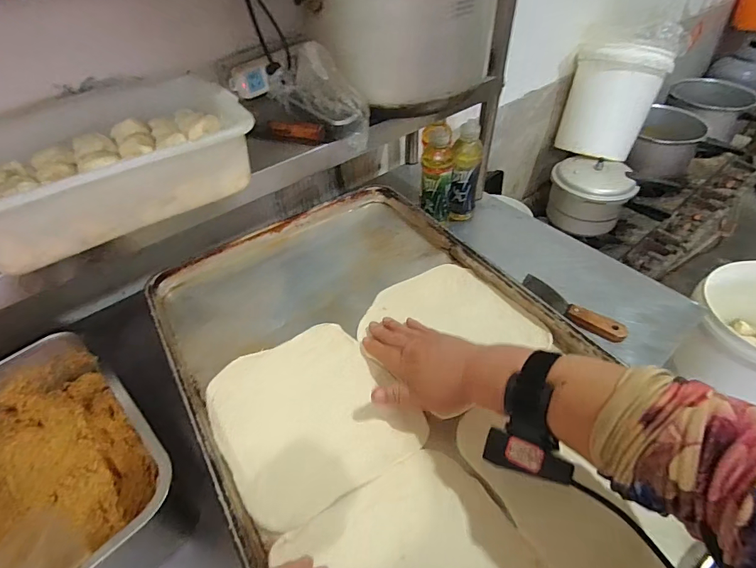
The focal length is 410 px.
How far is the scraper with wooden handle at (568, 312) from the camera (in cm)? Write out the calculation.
Edges: (521, 282), (625, 339)
Real size ≈ 22.0 cm
Size in the image = √((625 − 521)² + (339 − 282)²) = 119 px
Depth = focal length × real size ÷ size in the image = 410 × 22.0 ÷ 119 = 75.8 cm
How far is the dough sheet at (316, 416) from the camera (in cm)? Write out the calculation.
Edges: (253, 521), (422, 414)
Real size ≈ 21.5 cm
Size in the image = √((422 − 253)² + (521 − 414)²) = 200 px
Depth = focal length × real size ÷ size in the image = 410 × 21.5 ÷ 200 = 44.1 cm
